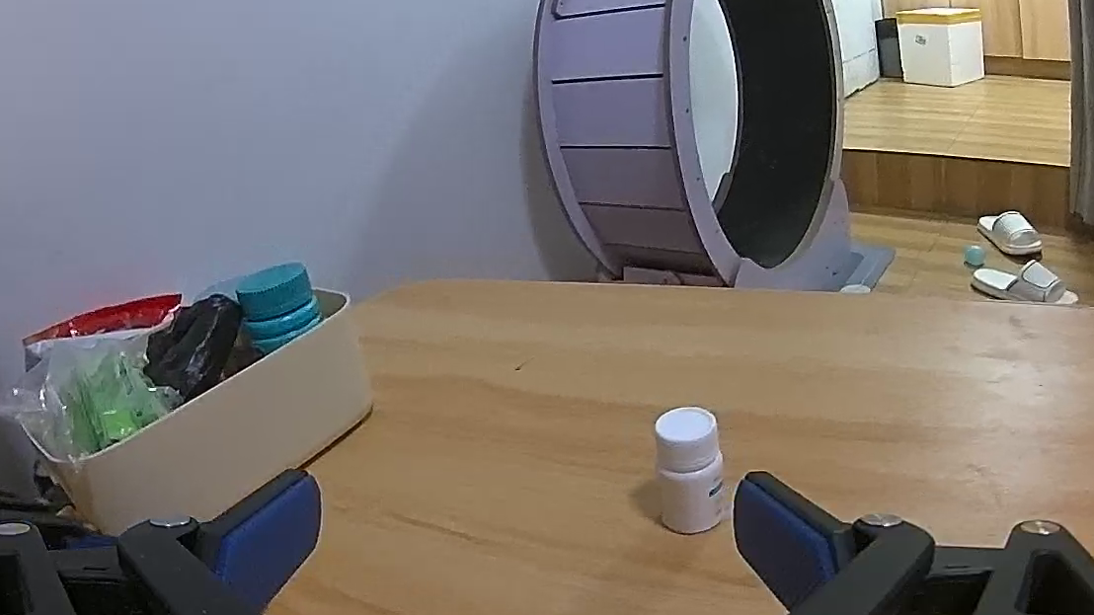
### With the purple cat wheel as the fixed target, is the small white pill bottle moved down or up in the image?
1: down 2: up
2

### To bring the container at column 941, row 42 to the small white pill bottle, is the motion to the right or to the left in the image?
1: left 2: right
1

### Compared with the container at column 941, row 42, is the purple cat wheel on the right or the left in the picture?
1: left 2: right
1

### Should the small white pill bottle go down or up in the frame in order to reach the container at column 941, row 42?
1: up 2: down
1

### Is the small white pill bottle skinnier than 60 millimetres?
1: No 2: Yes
2

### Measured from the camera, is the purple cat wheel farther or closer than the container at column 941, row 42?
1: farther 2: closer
2

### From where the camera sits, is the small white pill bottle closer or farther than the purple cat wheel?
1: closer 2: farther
1

